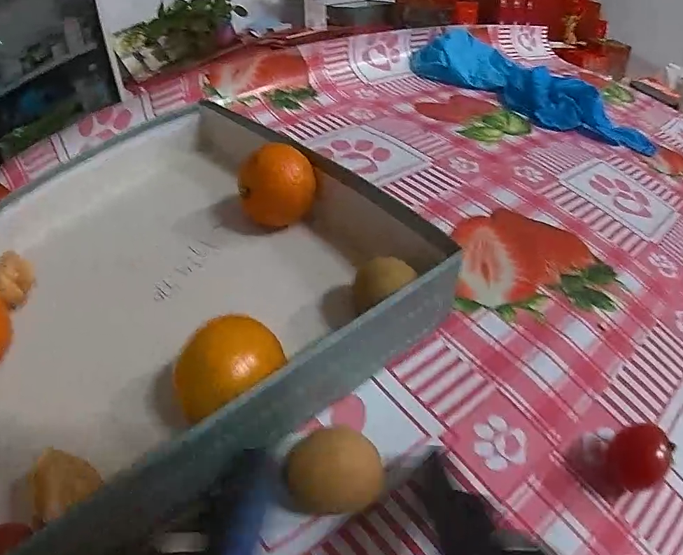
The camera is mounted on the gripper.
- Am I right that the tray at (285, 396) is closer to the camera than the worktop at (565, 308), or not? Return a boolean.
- true
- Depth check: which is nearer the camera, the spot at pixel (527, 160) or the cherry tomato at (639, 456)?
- the cherry tomato at (639, 456)
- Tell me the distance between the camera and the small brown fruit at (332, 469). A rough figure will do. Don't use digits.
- ten centimetres
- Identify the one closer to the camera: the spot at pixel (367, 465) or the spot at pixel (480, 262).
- the spot at pixel (367, 465)
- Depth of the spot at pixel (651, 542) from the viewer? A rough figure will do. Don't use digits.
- nine centimetres
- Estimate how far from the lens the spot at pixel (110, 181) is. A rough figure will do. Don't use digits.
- twenty-four centimetres
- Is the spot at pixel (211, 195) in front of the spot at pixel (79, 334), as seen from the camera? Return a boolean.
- false
